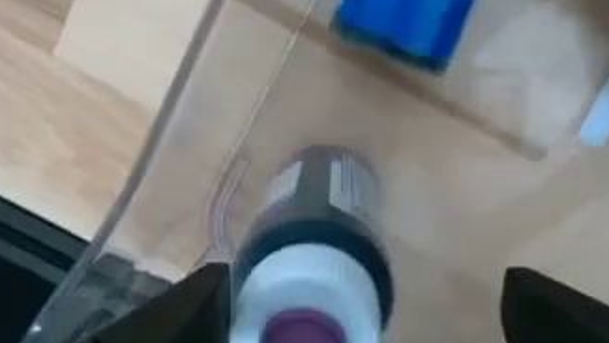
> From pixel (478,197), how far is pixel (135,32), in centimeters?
12.4
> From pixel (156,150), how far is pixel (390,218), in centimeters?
8.2
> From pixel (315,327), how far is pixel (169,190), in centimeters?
12.1
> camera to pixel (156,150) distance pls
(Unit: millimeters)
206
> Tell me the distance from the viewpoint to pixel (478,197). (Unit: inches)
7.9
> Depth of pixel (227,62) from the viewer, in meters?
0.197
